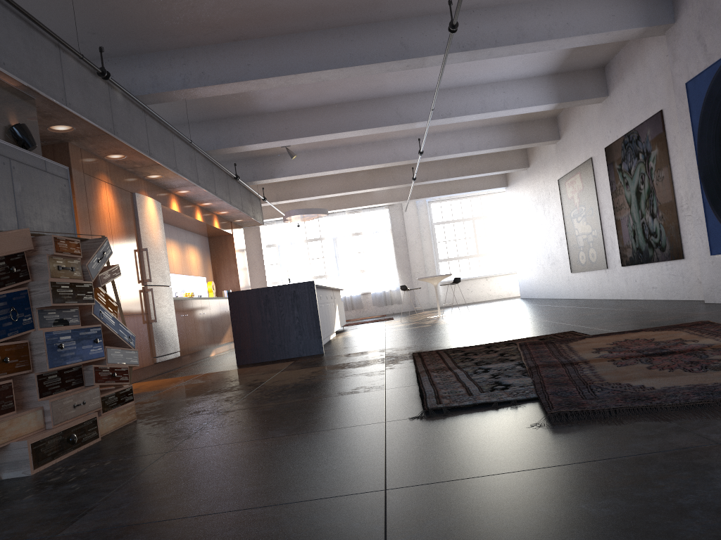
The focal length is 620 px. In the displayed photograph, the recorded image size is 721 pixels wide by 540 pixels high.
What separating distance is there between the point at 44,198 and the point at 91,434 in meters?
2.34

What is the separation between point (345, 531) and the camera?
5.62ft

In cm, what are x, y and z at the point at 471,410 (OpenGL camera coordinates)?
(42, -64, -312)

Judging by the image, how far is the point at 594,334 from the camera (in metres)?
5.93

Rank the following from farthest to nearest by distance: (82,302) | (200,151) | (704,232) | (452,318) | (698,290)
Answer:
(452,318), (200,151), (698,290), (704,232), (82,302)

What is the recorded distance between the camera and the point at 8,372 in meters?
3.17

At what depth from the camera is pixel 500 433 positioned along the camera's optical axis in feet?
8.45

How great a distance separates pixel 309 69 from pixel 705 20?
4.57 m

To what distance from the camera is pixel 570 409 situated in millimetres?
2687

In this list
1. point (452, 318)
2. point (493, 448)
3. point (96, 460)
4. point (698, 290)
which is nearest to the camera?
point (493, 448)

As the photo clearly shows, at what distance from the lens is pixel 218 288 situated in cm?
1362

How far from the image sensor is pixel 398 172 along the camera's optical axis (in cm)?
1632

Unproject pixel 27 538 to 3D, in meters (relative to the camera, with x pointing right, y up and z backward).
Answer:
(-1.18, -0.84, -2.04)

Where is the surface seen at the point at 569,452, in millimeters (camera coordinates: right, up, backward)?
(636, -589, -2173)

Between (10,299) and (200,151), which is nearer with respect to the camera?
(10,299)

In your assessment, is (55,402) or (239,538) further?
(55,402)

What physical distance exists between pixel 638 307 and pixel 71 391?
7.27 metres

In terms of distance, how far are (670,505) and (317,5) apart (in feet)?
22.0

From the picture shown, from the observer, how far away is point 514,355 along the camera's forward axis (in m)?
5.02

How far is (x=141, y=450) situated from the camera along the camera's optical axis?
327 centimetres

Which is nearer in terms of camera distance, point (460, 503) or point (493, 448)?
point (460, 503)

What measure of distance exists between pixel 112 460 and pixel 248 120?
8283 millimetres

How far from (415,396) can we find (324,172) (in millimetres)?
10290
